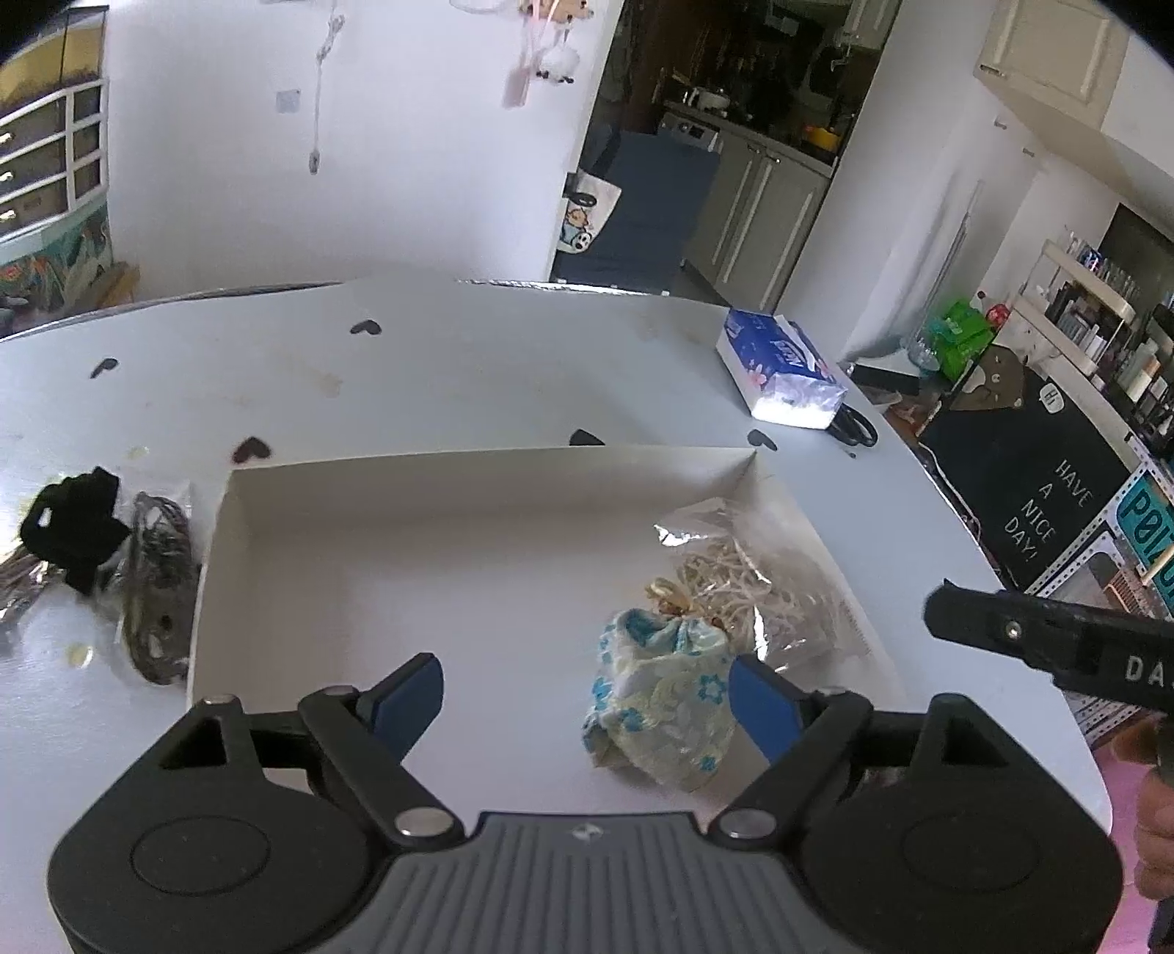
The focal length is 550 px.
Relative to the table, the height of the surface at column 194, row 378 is 0 millimeters.
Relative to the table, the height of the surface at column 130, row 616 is 29 millimeters.
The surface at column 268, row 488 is 40 millimeters above the table.
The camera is 246 millimeters above the table.
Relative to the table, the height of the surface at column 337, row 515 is 16 millimeters.
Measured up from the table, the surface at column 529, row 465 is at 41 millimeters.
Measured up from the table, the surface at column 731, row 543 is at 42 millimeters.
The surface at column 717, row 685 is 55 millimeters above the table.
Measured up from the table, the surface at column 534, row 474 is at 35 millimeters.
